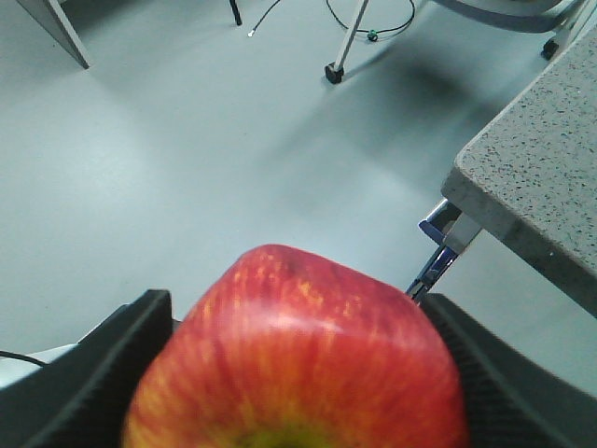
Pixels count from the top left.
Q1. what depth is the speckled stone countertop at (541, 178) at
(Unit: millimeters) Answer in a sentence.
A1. From the lens, the speckled stone countertop at (541, 178) is about 314 millimeters away.

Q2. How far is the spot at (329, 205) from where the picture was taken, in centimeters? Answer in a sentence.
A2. The spot at (329, 205) appears at a camera distance of 123.6 centimeters.

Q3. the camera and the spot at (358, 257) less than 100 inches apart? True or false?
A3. True.

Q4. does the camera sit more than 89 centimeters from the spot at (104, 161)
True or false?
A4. True.

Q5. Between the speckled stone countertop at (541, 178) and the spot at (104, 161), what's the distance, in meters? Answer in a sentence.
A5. The speckled stone countertop at (541, 178) and the spot at (104, 161) sit about 1.238 meters from each other.

